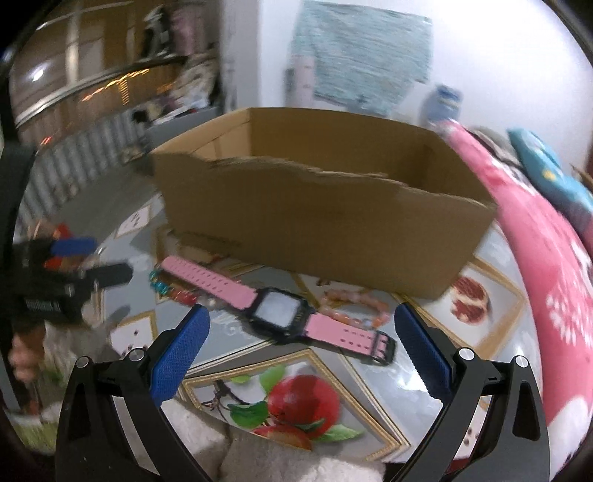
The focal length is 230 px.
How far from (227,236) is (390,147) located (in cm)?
26.4

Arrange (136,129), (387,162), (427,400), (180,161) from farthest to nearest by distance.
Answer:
1. (136,129)
2. (387,162)
3. (180,161)
4. (427,400)

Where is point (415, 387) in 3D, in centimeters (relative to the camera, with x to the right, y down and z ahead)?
(9.6, 12.4, 15.2)

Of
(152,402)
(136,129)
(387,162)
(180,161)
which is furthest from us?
(136,129)

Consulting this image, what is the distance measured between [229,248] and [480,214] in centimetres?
24.7

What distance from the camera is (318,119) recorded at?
318 mm

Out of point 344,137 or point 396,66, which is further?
point 396,66

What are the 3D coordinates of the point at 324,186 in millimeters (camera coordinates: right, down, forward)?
(14, -40, 157)

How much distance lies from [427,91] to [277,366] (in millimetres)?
2273

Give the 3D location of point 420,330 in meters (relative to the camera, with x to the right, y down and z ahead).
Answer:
(0.048, 0.036, 0.081)

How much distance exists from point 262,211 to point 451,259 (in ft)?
0.56

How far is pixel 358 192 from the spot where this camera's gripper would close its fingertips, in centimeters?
8.4

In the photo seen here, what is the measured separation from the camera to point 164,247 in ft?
0.90

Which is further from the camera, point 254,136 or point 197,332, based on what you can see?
point 254,136

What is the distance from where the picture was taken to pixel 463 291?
0.701ft

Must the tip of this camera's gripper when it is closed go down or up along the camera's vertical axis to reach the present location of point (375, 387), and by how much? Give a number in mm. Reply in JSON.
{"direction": "down", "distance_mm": 83}

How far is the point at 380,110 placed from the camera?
1810 millimetres

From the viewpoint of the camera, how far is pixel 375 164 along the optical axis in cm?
33.5

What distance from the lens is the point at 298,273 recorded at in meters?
0.24

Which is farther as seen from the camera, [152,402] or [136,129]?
[136,129]

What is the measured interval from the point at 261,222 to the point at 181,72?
2.42 meters

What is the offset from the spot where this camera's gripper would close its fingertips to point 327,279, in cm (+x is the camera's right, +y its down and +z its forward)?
(2.2, 0.0, 10.4)

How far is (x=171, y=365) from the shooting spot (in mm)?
66

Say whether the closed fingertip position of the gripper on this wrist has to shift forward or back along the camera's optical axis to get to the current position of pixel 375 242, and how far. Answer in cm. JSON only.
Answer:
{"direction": "forward", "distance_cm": 5.0}

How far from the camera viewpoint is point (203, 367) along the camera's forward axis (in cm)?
16.7

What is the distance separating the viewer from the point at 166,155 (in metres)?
0.18

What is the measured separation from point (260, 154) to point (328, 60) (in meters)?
2.02
